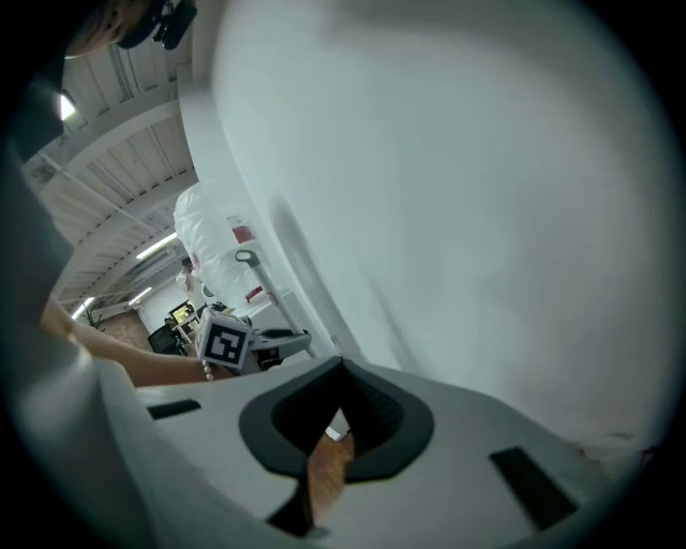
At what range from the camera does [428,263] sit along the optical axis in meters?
0.253

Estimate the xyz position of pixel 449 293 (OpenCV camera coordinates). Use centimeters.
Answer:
(18.2, 3.6, 24.6)

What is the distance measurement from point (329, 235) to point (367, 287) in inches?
6.91

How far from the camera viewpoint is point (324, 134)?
0.871 ft

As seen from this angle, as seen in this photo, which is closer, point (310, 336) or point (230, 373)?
point (230, 373)

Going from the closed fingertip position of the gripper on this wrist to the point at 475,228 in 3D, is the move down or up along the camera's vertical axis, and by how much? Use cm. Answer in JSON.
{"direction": "up", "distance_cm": 10.9}

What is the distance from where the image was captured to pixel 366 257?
0.368 metres

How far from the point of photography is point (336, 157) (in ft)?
0.916

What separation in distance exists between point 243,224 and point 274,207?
0.177 metres

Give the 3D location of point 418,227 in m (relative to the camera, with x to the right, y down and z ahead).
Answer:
(0.119, -0.070, 0.236)

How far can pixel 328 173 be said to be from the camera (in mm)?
317

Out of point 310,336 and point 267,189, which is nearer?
point 310,336

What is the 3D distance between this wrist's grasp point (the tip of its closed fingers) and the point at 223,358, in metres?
0.182

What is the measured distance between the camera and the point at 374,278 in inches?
15.09

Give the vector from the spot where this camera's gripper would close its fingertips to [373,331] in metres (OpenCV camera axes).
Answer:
(0.112, 0.150, 0.422)

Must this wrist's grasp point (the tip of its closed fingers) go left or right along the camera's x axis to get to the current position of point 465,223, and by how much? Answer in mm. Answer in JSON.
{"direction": "right", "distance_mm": 168}

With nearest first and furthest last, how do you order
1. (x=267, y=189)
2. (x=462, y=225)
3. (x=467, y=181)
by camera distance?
(x=467, y=181) < (x=462, y=225) < (x=267, y=189)

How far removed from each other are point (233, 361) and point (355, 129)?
1.322 feet

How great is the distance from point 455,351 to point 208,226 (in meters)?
0.753

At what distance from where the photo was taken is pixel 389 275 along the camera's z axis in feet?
1.110

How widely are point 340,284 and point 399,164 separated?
395mm

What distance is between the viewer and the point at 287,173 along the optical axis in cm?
43.4

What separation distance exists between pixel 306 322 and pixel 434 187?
0.574 metres

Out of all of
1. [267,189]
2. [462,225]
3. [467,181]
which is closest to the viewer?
[467,181]

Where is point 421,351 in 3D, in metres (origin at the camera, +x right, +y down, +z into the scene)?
(0.209, 0.208, 0.379)

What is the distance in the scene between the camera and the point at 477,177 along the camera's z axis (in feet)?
0.456

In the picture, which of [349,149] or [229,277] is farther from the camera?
[229,277]
